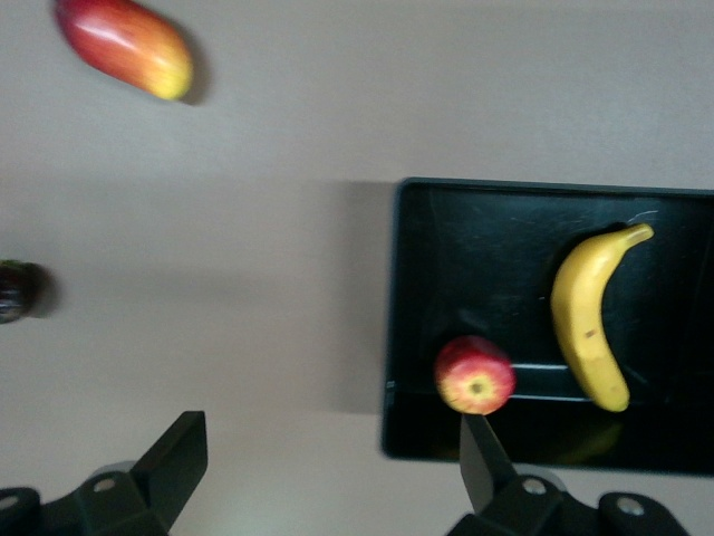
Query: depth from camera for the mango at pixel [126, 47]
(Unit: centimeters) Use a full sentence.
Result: The distance from the camera to the mango at pixel [126, 47] is 34.6 centimeters.
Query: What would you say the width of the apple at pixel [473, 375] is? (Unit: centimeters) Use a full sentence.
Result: The apple at pixel [473, 375] is approximately 7.5 centimeters in width.
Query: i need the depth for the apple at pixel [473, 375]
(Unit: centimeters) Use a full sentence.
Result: From the viewpoint of this photo, the apple at pixel [473, 375] is 39.2 centimeters away.
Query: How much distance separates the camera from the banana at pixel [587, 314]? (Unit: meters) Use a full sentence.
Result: Relative to the camera, the banana at pixel [587, 314] sits at a depth of 0.398 meters.
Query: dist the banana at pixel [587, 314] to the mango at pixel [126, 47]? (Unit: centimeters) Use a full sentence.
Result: distance from the banana at pixel [587, 314] to the mango at pixel [126, 47] is roughly 45.8 centimeters
